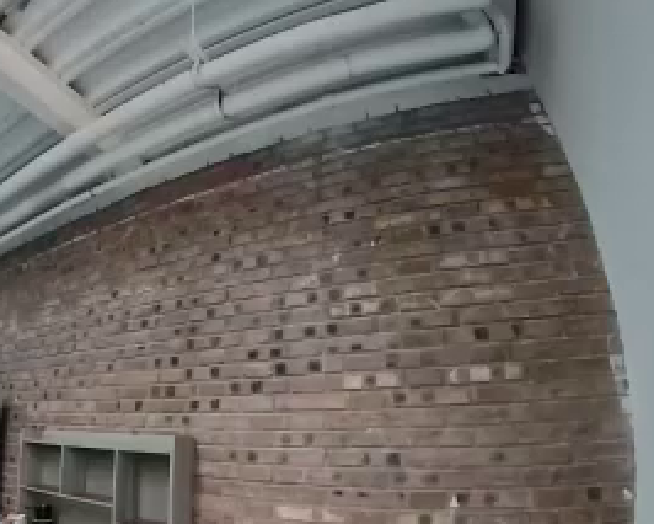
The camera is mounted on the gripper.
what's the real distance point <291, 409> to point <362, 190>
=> The distance is about 0.80 m.
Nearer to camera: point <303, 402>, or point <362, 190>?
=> I'd say point <303, 402>.
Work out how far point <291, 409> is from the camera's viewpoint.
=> 1.10 m.
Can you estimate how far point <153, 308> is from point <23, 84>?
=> Somewhere around 1.12 m.
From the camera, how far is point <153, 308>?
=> Roughly 1.39 m from the viewpoint.
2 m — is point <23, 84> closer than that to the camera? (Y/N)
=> Y
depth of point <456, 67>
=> About 1.34 m from the camera.
